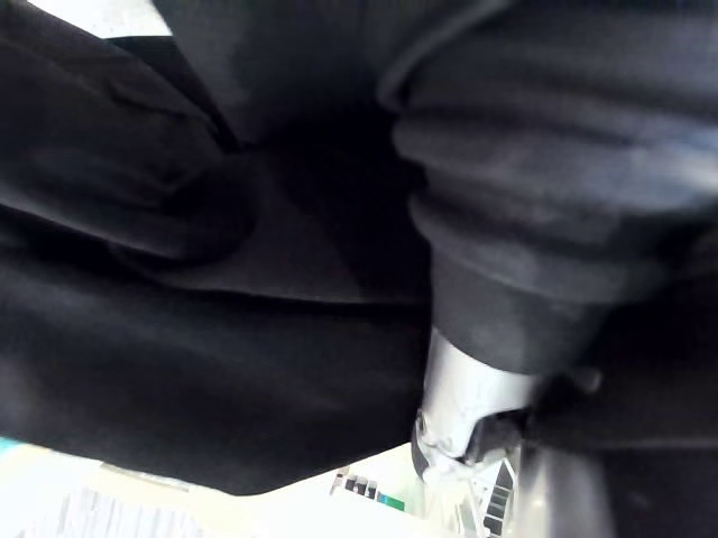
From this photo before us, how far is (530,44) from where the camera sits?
0.038 m

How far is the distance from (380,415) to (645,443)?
5.1cm

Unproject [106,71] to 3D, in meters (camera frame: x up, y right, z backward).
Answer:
(0.058, -0.073, -0.094)

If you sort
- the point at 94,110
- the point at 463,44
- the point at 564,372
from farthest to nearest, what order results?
the point at 94,110 → the point at 564,372 → the point at 463,44

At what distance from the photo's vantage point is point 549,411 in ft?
0.213

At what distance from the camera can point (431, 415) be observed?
2.92 inches

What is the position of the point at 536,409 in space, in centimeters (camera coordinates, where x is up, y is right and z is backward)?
(-2.6, 3.3, -6.7)

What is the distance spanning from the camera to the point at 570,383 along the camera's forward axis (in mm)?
62

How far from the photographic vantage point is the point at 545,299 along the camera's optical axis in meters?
0.052

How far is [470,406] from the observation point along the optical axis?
2.77 inches

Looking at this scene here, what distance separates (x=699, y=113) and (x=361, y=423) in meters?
0.079

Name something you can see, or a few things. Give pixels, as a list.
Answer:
- black garment [226, 337]

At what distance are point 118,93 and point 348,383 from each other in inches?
4.02

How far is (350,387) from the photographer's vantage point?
0.268 ft

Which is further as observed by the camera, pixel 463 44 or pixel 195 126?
pixel 195 126

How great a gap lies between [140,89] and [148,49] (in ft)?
0.049

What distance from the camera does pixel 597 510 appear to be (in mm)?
55
